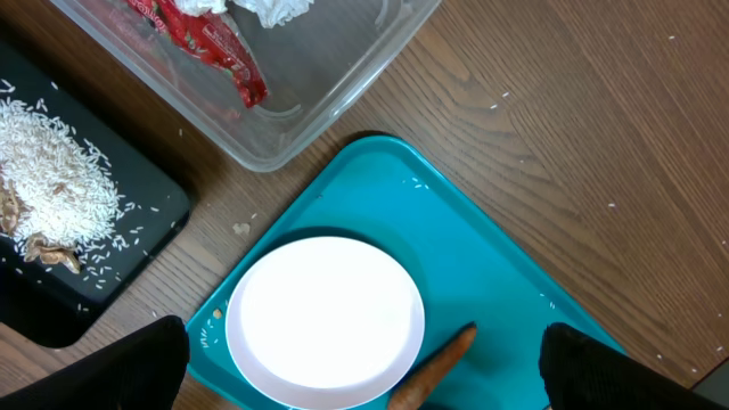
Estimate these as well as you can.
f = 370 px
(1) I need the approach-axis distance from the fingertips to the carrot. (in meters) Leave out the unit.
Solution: 0.195
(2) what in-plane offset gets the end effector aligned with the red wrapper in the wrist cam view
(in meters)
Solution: 0.117 to the left, 0.067 up
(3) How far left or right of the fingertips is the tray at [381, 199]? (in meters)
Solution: 0.014 to the right
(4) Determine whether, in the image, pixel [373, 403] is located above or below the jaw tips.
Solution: below
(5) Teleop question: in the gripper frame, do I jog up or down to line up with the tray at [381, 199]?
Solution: down
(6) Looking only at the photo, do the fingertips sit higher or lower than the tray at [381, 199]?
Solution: lower
